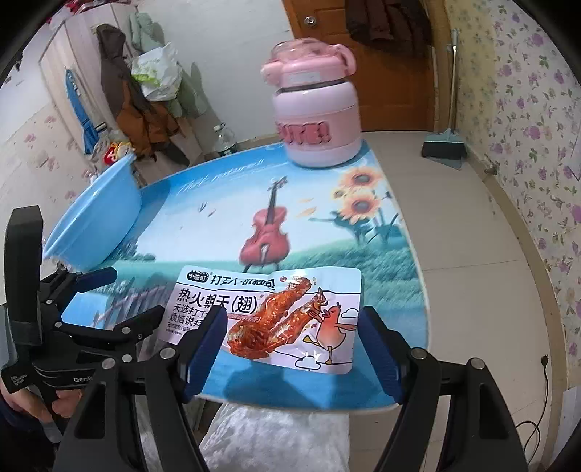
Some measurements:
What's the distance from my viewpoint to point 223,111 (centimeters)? 140.0 cm
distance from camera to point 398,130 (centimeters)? 134.2 cm
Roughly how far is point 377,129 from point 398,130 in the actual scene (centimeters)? 16.5 cm
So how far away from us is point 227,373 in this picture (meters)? 0.128 m
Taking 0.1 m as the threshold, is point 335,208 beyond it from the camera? Yes
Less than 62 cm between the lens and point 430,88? No
